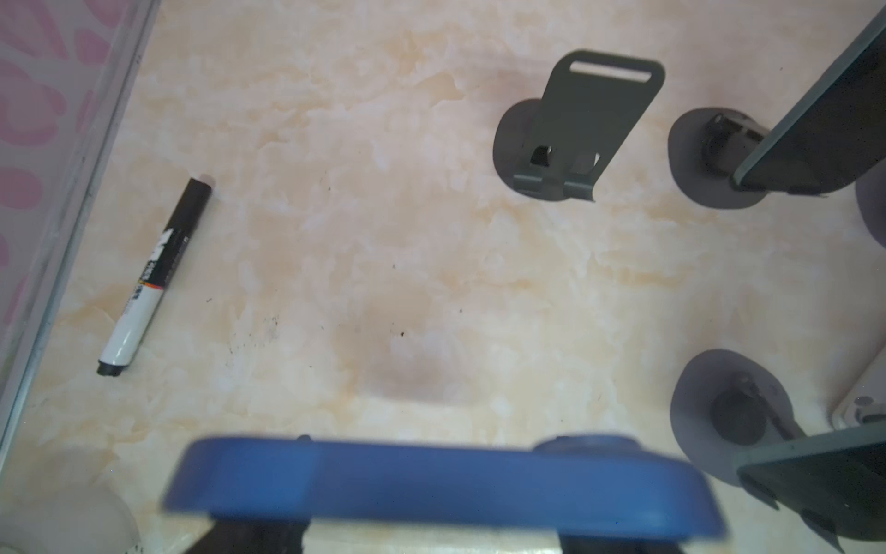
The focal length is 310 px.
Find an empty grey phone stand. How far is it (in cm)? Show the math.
Location: (589, 125)
Edges: (525, 195), (611, 53)
Apparent size = √((611 - 525)² + (195 - 53)²) = 166 px
Real size ≈ 10.1 cm
Distance from the camera = focal length · real size / apparent size = 310 · 10.1 / 166 = 18.9 cm
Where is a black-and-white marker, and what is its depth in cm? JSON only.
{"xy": [153, 278], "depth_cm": 22.6}
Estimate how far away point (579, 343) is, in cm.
22.8
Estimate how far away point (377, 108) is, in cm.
26.2
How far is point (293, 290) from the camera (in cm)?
23.7
